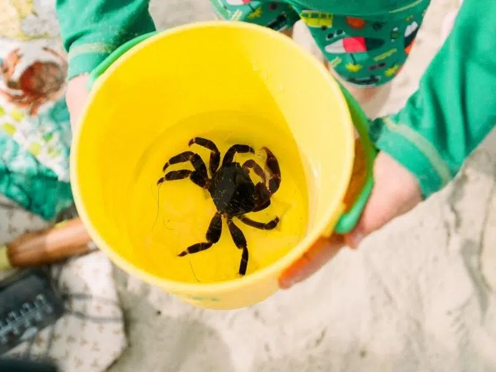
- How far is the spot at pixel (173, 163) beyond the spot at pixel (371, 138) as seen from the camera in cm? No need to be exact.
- 10cm
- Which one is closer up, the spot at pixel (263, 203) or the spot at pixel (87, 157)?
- the spot at pixel (87, 157)
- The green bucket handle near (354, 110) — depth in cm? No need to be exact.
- 43cm
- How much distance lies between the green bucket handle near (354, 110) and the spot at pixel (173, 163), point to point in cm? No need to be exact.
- 16cm
